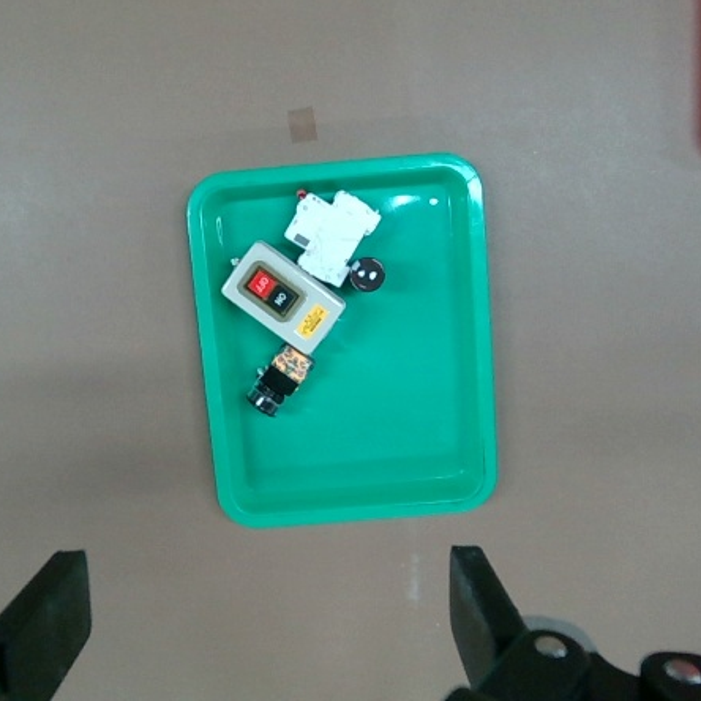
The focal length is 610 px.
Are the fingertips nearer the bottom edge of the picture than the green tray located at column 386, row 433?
yes
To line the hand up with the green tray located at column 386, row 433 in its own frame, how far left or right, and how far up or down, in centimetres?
8.2 cm right, then 7.7 cm down
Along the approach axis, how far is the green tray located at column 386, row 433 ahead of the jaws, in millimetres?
427 mm
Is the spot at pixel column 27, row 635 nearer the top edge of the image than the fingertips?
no
